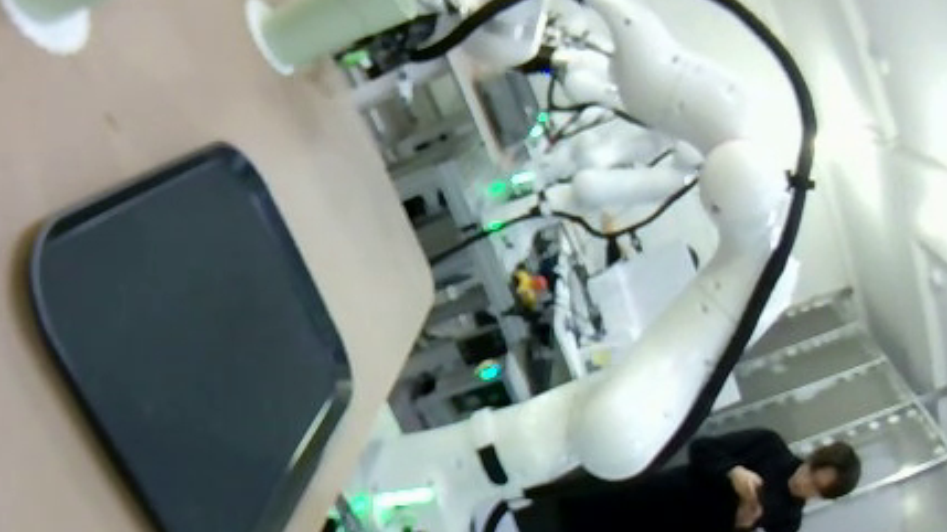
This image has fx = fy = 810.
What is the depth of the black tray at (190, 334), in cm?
57.8
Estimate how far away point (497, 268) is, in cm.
232.0
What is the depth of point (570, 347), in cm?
243.3
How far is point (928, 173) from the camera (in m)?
3.090
